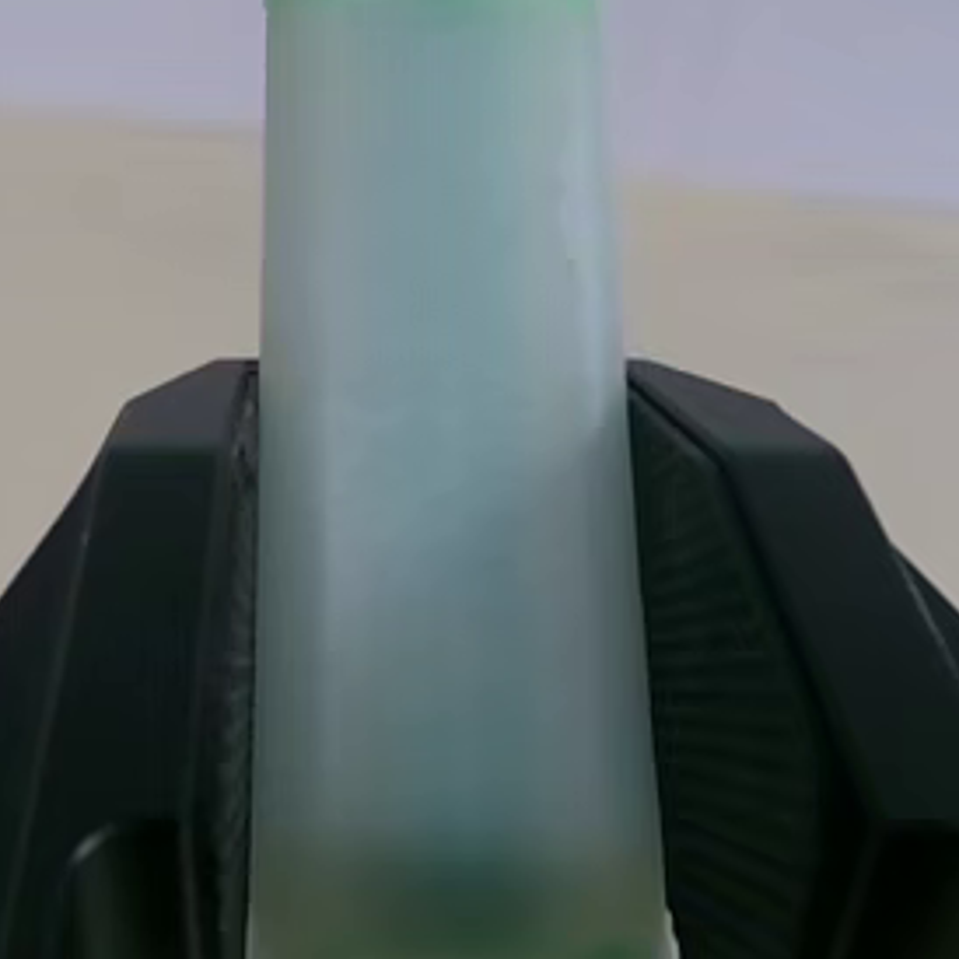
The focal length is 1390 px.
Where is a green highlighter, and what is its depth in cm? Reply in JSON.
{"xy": [456, 908], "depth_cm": 7.6}
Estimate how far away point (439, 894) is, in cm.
7.6
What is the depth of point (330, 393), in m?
0.09
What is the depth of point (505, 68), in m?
0.10
